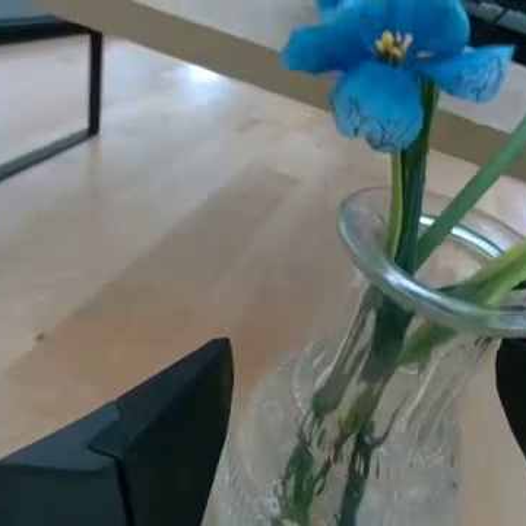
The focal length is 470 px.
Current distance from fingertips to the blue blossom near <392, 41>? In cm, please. 7 centimeters
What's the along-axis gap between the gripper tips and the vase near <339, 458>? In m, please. 0.04 meters
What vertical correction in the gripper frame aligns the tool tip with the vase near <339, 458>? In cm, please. Down 7 centimeters
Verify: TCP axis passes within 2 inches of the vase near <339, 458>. No
